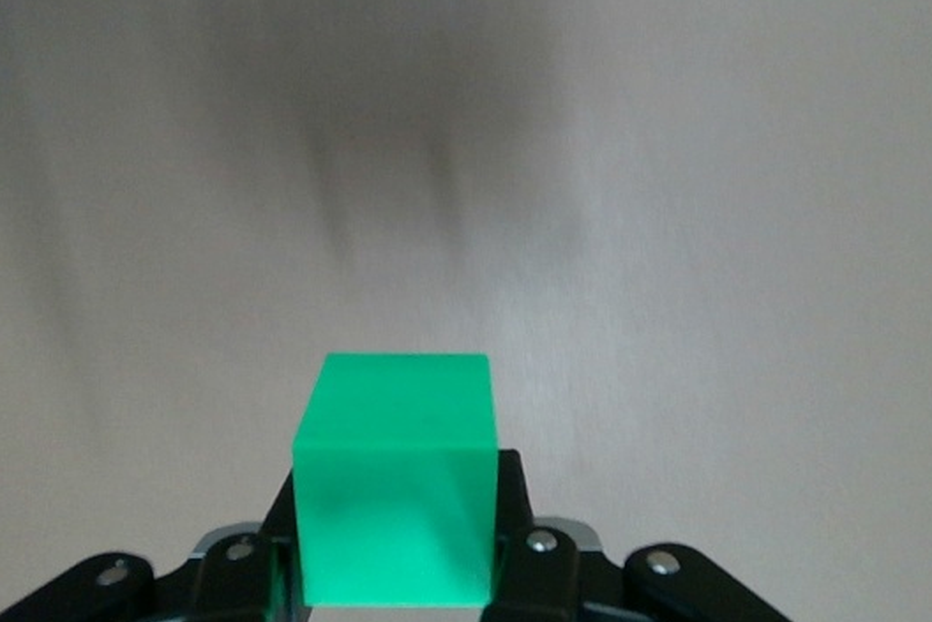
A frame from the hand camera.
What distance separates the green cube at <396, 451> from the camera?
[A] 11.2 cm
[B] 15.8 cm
[A]
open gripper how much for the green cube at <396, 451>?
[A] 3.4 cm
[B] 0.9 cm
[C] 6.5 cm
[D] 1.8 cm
[A]
